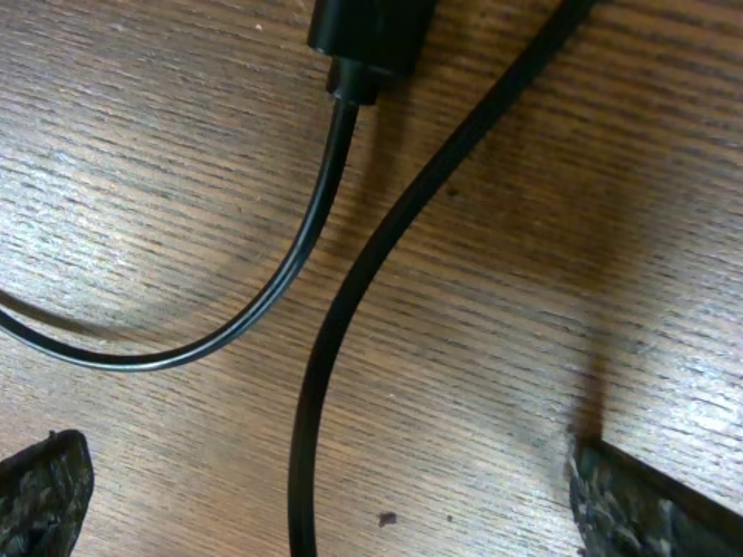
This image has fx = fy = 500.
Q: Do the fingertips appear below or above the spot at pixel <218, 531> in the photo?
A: above
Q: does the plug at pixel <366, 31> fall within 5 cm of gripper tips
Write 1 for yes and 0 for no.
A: 0
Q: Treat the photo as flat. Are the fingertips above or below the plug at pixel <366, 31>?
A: below
